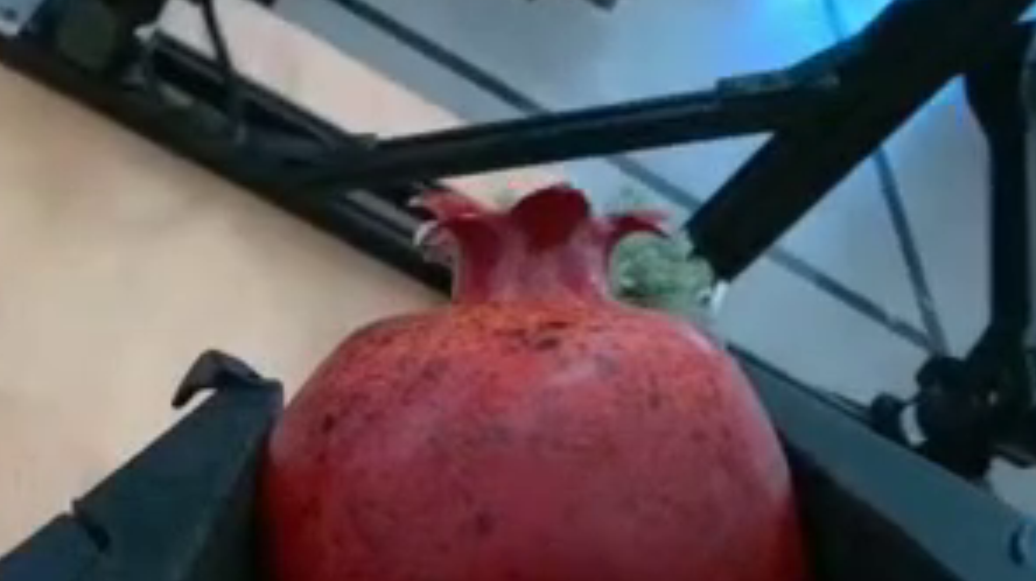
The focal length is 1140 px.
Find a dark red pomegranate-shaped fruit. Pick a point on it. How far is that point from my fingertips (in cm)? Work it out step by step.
Where the fingertips would meet: pixel (509, 412), depth ≈ 11.0 cm
Dark red pomegranate-shaped fruit: pixel (540, 558), depth ≈ 7.5 cm
Forward = object depth - fingertip depth = 7.5 - 11.0 = -3.5 cm
Right of the fingertips ≈ -0.1 cm
Down from the fingertips ≈ 0.4 cm
Straight-line distance = √(forward² + right² + down²) = √((-3.5)² + (-0.1)² + 0.4²) = 3.5 cm
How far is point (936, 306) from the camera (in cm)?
317.5
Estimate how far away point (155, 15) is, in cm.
62.8
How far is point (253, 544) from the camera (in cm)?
8.3
